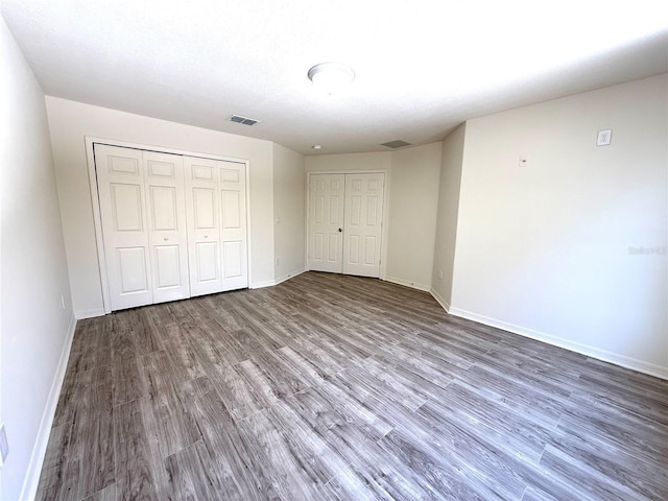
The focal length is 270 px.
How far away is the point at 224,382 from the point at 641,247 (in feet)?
11.8

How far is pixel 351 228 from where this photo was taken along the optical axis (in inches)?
214

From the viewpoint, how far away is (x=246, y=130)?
3.76 m

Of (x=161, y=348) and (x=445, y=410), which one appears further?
(x=161, y=348)

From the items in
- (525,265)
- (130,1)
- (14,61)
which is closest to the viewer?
(130,1)

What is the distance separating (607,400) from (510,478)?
125 centimetres

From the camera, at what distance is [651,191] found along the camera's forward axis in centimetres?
220

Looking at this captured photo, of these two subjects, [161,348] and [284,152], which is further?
[284,152]

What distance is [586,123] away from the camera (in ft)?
8.05

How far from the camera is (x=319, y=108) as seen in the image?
2.85 m

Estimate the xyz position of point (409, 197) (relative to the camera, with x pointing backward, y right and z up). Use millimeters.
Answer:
(-4762, 1337, 931)

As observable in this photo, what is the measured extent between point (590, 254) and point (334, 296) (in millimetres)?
2988

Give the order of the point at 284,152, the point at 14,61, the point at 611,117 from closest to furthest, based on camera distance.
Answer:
1. the point at 14,61
2. the point at 611,117
3. the point at 284,152

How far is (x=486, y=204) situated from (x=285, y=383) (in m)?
2.88

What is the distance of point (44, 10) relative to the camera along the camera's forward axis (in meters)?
1.49

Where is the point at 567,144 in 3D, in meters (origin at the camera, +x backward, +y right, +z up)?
(-2.57, 2.22, 1.01)

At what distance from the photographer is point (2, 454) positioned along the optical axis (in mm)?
1036

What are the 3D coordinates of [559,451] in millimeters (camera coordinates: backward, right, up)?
(-1562, 1310, -1165)

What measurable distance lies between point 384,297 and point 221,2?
3716 mm

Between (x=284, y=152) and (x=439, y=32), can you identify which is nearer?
(x=439, y=32)

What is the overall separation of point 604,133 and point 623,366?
6.80 ft

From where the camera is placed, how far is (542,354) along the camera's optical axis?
2605mm

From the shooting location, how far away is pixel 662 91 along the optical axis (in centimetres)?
211
